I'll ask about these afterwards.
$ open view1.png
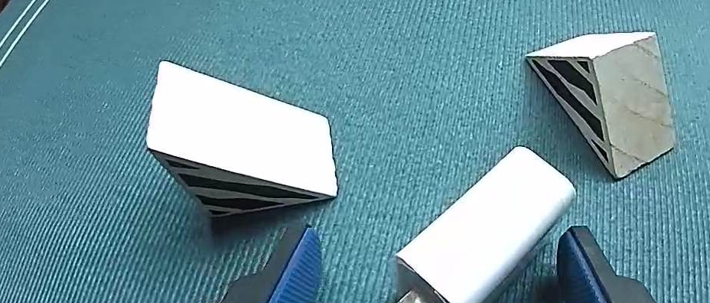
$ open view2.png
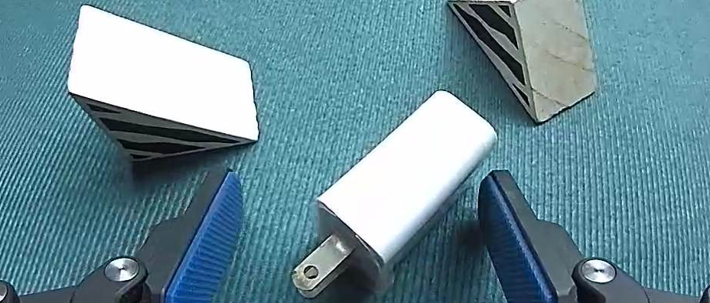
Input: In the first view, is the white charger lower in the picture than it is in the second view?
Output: yes
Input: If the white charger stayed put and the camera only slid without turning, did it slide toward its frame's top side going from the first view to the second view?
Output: no
